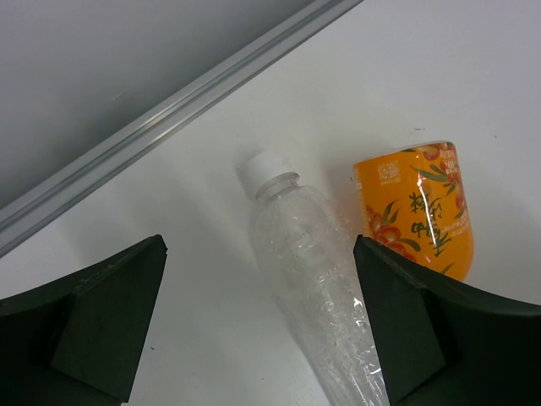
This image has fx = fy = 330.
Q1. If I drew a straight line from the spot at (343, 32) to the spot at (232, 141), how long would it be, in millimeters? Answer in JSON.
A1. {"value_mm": 146}

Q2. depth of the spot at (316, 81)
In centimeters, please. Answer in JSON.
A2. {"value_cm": 28.5}

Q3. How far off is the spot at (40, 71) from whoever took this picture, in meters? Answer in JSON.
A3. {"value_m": 0.274}

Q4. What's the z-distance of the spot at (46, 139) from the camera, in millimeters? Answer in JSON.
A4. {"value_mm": 325}

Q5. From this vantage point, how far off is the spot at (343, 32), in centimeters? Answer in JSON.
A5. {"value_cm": 29.9}

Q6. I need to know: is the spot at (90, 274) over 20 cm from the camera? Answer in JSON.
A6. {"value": false}

